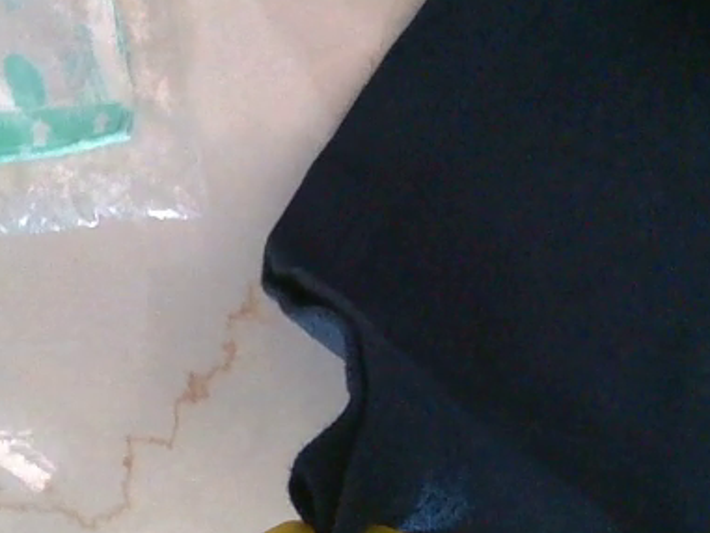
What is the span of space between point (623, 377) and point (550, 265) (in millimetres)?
30

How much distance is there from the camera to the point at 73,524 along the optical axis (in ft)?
0.578

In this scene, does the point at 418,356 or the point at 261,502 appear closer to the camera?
the point at 418,356

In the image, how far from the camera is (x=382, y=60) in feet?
0.567

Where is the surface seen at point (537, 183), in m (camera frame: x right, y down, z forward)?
(0.041, -0.019, 0.169)

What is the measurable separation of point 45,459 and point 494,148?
0.130m

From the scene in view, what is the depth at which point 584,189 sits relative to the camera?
0.551 ft

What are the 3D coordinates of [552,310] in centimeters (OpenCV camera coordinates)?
(4.5, 1.0, 16.8)

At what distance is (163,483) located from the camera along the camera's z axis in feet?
0.584

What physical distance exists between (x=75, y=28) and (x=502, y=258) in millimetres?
108

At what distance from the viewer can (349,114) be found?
0.564ft

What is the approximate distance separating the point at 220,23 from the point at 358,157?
4.3cm

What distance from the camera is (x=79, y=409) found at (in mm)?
173

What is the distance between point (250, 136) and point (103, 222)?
3.9cm

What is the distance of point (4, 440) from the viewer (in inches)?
6.75

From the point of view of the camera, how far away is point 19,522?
6.86 inches

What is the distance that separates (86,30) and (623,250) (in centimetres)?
12.9

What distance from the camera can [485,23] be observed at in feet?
0.563

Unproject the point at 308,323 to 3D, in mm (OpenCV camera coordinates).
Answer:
(-11, 13, 171)
